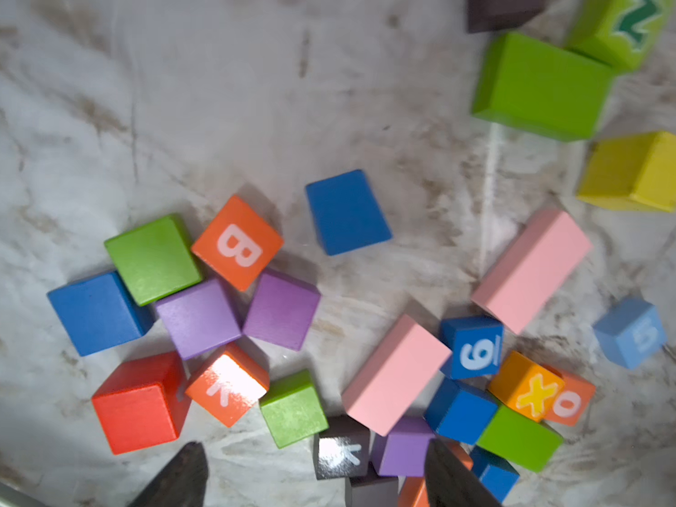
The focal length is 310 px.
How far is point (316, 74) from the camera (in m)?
0.135
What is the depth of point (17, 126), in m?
0.122
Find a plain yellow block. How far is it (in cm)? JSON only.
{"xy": [640, 171], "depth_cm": 14.1}
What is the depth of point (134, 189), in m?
0.134
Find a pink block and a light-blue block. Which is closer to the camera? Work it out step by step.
Pink block: pixel (531, 271), depth ≈ 16.2 cm
Light-blue block: pixel (631, 335), depth ≈ 18.4 cm
Comparison: 16.2 < 18.4
Closer to the camera: pink block
